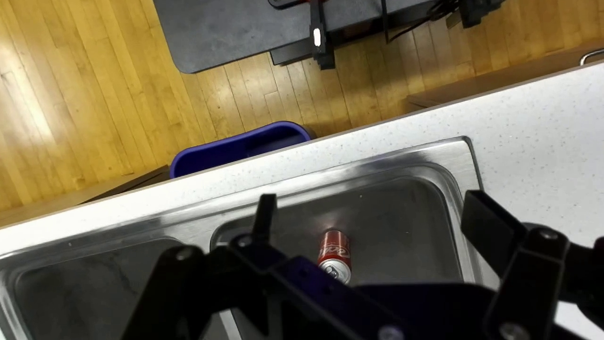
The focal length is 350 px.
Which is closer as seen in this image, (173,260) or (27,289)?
(173,260)

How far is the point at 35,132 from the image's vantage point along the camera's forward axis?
4.661ft

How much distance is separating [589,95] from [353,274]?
427 mm

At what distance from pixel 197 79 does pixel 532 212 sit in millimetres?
1189

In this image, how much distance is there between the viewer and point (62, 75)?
1357 mm

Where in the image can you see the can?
[334, 247]

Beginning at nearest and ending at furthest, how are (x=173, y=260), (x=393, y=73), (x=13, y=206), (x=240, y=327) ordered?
1. (x=173, y=260)
2. (x=240, y=327)
3. (x=393, y=73)
4. (x=13, y=206)

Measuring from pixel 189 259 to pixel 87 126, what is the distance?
1.558 metres

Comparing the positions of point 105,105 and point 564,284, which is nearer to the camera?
point 564,284

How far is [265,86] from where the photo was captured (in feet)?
4.330

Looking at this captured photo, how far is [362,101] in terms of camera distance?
4.324 ft

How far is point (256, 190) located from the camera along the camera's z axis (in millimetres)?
501

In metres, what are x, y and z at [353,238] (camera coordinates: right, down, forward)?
(0.081, 0.113, 0.582)

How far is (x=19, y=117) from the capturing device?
4.629ft

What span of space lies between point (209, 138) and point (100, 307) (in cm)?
78.7

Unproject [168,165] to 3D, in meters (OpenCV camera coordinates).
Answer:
(-0.552, -0.025, 1.405)

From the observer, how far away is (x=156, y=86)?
52.79 inches

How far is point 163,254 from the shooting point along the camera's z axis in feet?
0.355

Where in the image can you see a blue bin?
[236,147]
